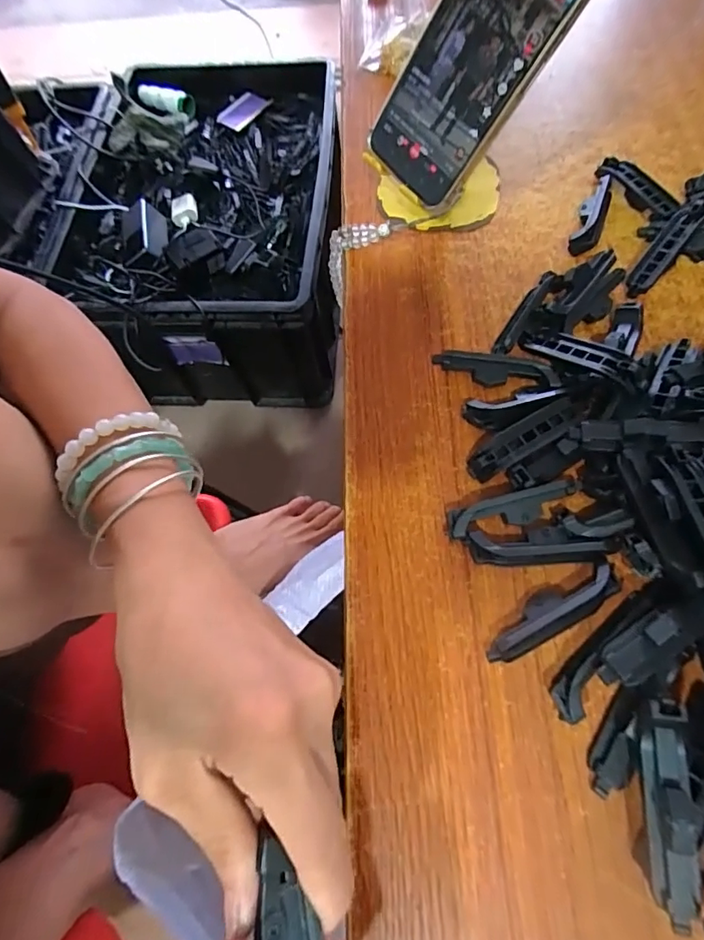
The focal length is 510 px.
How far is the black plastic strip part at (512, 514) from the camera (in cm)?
27.0
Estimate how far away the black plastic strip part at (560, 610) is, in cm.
24.6
